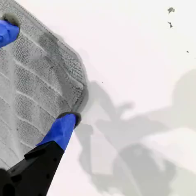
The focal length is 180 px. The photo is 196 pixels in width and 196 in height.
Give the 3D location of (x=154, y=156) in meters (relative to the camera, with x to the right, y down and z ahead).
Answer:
(0.048, 0.050, 0.162)

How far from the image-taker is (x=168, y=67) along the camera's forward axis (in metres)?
0.139

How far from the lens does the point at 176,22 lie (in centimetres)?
12.7

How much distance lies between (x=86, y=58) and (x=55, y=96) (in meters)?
0.046

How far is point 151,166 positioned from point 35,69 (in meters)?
0.135

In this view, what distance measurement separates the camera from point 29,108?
18.2 cm

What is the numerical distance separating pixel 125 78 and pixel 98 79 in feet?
0.079

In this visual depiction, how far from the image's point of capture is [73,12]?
15.4cm

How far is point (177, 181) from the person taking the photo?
0.157 metres

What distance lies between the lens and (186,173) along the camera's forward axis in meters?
0.153

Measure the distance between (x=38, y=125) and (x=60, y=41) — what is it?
8.5cm

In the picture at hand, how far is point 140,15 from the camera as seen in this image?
135 mm

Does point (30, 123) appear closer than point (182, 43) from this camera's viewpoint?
No

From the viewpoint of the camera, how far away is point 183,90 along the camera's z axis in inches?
5.51

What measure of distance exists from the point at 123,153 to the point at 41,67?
10.9 centimetres

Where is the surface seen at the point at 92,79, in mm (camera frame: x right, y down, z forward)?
(-5, -17, 166)

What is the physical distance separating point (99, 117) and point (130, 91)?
38mm

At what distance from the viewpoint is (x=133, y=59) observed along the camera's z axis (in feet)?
0.481

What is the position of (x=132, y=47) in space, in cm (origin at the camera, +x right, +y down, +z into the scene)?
(2.7, -3.9, 14.4)
